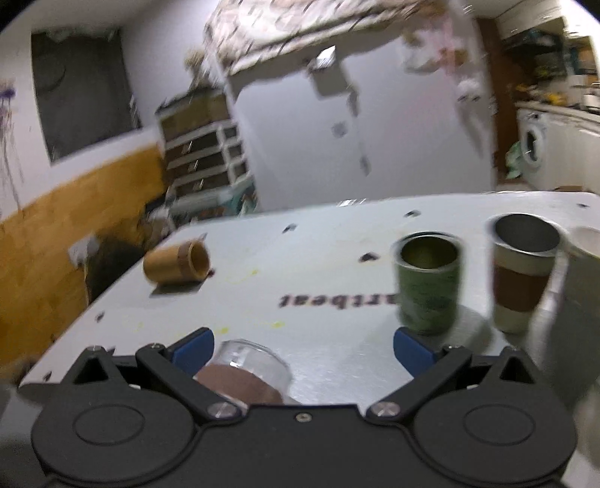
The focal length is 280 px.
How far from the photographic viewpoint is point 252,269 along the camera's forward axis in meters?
0.479

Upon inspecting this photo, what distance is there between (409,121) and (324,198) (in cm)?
53.2

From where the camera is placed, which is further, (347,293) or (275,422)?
(347,293)

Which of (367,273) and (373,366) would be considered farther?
(367,273)

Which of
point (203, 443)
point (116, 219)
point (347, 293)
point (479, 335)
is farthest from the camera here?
point (116, 219)

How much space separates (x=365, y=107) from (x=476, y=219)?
81.0cm

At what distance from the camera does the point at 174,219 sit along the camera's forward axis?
4.044 feet

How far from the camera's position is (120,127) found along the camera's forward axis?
3.919ft

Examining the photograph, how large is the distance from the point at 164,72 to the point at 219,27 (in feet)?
1.400

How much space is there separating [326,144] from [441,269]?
107.1cm

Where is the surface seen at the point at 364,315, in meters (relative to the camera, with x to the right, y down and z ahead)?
(0.068, 0.063, 0.316)

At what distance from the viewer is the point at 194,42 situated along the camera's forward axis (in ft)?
3.270

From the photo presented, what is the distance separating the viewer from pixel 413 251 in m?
0.282

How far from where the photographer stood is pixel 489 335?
0.770ft

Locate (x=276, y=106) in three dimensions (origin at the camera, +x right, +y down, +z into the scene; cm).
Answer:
(-13.4, -69.3, 112.0)

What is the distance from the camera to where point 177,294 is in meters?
0.466

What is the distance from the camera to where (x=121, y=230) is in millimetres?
1149

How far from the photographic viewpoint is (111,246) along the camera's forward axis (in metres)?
0.934

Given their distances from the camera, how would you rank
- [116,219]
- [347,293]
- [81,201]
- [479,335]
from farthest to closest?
[116,219], [81,201], [347,293], [479,335]

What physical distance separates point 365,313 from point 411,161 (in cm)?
98.0

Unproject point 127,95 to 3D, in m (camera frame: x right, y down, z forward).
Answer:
(-1.079, -0.996, 1.207)

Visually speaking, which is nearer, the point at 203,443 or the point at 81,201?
the point at 203,443

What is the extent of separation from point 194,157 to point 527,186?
305.9 cm
